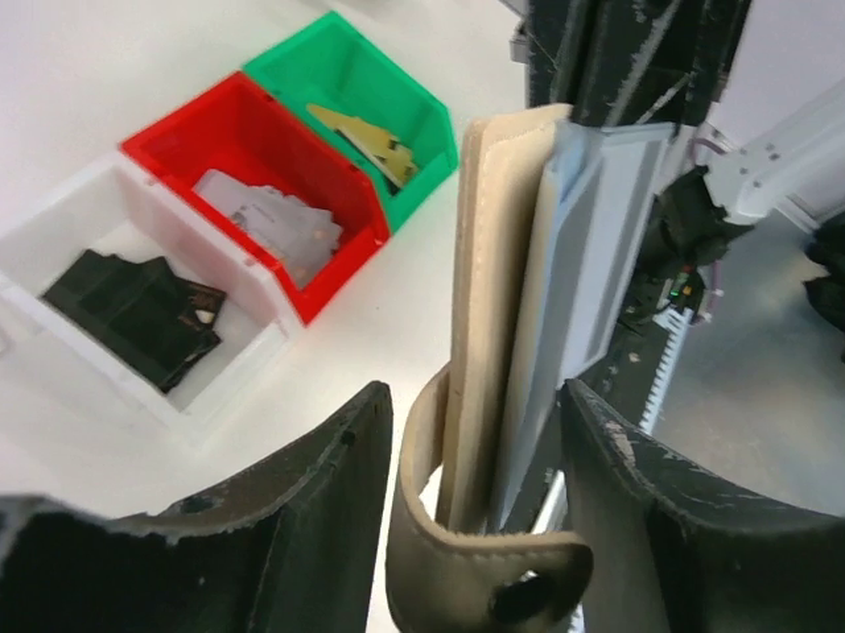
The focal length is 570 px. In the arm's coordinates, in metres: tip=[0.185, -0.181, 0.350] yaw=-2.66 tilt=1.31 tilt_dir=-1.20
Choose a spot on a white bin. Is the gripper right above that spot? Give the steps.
White bin: pixel (112, 211)
Spot straight below the gripper: (309, 507)
Offset right in the picture ≈ -0.174 m
Offset up in the picture ≈ 0.211 m
Picture right, in the arm's axes = (cos(yaw), sin(yaw)) = (cos(-2.66), sin(-2.66)) = (-0.886, -0.463)
Picture up, in the arm's axes = (-sin(yaw), cos(yaw)) = (0.463, -0.886)
Move = offset right × picture right + offset up × picture up = -0.174 × (-0.886, -0.463) + 0.211 × (0.463, -0.886) = (0.252, -0.106) m
New position = tip + move = (0.185, -0.181) + (0.252, -0.106) = (0.437, -0.287) m
Distance to move = √(0.252² + (-0.106)²) = 0.273 m
Lined up (within 0.02 m)? 0.273 ≥ 0.02, so no
